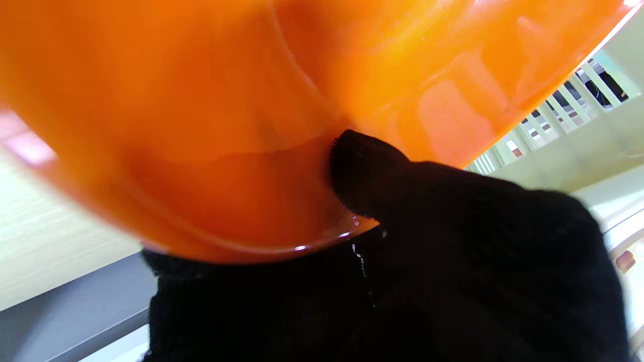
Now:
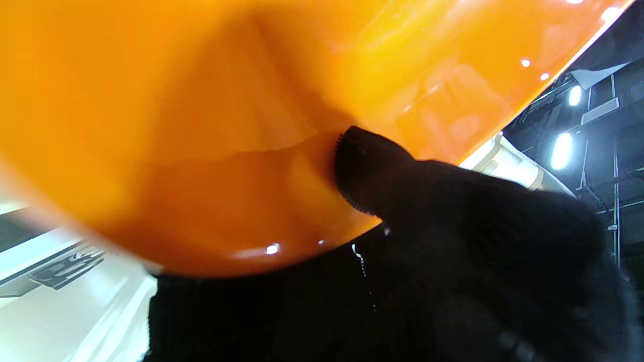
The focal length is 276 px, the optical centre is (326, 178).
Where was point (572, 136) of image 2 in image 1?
out of view
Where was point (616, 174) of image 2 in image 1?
out of view
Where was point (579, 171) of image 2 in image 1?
out of view
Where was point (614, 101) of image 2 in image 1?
out of view
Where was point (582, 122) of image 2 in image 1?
out of view
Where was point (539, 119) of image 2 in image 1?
out of view
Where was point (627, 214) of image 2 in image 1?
out of view
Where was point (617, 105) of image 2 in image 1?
out of view
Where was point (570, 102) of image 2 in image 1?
out of view
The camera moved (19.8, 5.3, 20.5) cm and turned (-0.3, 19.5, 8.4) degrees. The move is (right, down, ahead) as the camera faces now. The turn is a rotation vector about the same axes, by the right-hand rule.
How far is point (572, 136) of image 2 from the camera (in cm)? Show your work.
Same point in image 1: out of view, so can't triangulate
Depth: about 322.2 cm
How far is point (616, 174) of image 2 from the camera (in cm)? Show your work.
Same point in image 1: out of view, so can't triangulate
Depth: about 281.6 cm
